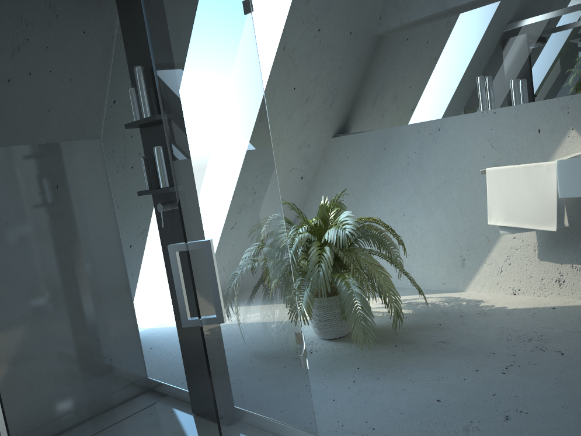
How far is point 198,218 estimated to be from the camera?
960 millimetres

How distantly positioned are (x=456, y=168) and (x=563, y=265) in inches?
35.6

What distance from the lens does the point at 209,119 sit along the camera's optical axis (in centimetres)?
112

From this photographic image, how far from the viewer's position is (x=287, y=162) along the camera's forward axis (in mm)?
3975

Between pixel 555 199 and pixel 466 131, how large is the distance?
2.48 ft

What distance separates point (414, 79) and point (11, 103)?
2635 millimetres

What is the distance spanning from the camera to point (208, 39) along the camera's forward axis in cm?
120

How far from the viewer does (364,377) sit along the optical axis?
2.55 metres

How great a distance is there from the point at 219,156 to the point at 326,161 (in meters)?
3.19

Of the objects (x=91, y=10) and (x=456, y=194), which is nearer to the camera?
(x=91, y=10)

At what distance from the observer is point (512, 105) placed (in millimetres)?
3242

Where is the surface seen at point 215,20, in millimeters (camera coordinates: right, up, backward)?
(-186, 486, -1280)

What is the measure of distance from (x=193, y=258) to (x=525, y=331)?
245 cm

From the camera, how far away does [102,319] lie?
2654 mm

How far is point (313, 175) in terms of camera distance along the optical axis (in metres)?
4.35

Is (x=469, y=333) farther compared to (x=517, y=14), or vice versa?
(x=517, y=14)

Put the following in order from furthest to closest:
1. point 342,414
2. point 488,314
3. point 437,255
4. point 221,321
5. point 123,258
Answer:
point 437,255 > point 488,314 > point 123,258 > point 342,414 > point 221,321

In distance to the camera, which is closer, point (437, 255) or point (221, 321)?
point (221, 321)

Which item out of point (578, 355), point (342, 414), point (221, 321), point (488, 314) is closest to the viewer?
point (221, 321)

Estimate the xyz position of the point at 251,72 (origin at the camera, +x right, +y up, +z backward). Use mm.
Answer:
(-123, 462, -1651)

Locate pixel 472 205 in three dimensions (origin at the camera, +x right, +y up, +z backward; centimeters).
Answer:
(123, 9, -351)

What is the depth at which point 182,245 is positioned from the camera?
0.90 meters

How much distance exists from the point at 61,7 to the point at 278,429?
1892 mm
